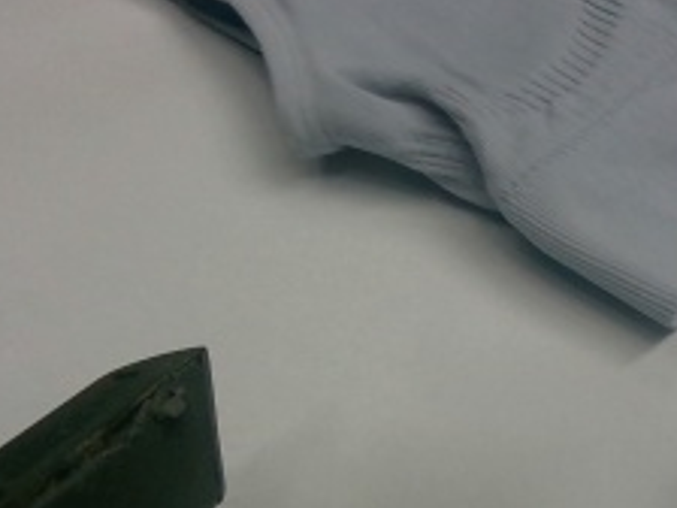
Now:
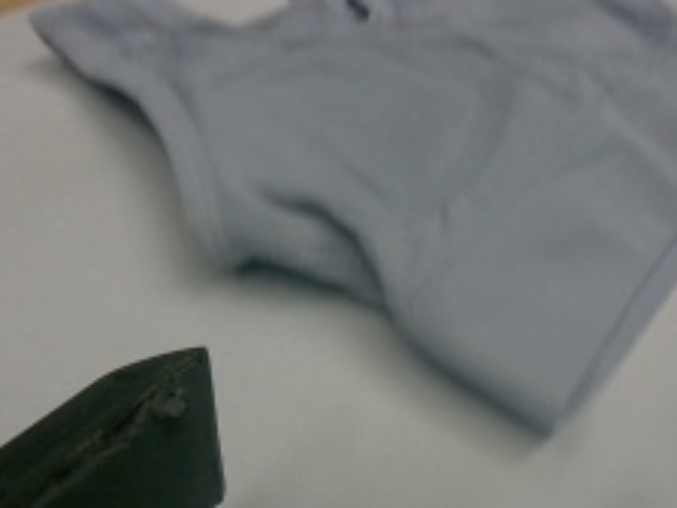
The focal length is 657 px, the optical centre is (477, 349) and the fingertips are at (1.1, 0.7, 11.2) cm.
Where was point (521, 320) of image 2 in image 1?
[634, 215]
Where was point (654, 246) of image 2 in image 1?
out of view
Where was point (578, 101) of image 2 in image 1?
out of view
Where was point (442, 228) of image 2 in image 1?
[548, 120]
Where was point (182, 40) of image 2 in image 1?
out of view
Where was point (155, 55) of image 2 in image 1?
out of view
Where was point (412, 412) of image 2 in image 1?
[511, 307]
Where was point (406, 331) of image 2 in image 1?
[508, 218]
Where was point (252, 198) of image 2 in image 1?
[346, 83]
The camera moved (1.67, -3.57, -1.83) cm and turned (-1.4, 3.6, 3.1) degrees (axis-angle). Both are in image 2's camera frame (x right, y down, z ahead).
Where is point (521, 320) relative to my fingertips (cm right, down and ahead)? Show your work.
Same point in image 1: (634, 215)
Lens distortion: small
Without the rotation = (634, 215) rotated by (1.4, -3.6, -3.1) degrees = (584, 193)
Shift in y = 193 - 320 = -127 px
Pixels from centre = 193 - 349 = -156 px
Depth = (focal length * move down - pixels from centre * move ahead) / shift = (657 * (-3.57) - (-156) * (-1.83)) / (-127) = (-2345.49 - 285.48) / (-127) = -2630.97 / (-127) = 20.7 cm
Right of the camera = (x - centre x) * depth / focal length = (521 - 477) * 20.7 / 657 = 1.4 cm
Down from the camera = (y - centre y) * depth / focal length = (320 - 349) * 20.7 / 657 = -0.9 cm
Offset = (right, down, depth) - fingertips = (1.4, -0.9, 20.7) - (1.1, 0.7, 11.2) = (0.3, -1.6, 9.5) cm
Between the fingers? no
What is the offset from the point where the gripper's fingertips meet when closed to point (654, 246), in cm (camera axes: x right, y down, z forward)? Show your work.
Same point in image 1: out of view, so can't triangulate
Depth ≈ 25.0 cm
Right of the camera = (x - centre x) * depth / focal length = (654 - 477) * 25.0 / 657 = 6.7 cm
Down from the camera = (y - centre y) * depth / focal length = (246 - 349) * 25.0 / 657 = -3.9 cm
Offset = (right, down, depth) - fingertips = (6.7, -3.9, 25.0) - (1.1, 0.7, 11.2) = (5.6, -4.6, 13.8) cm
Between the fingers? no
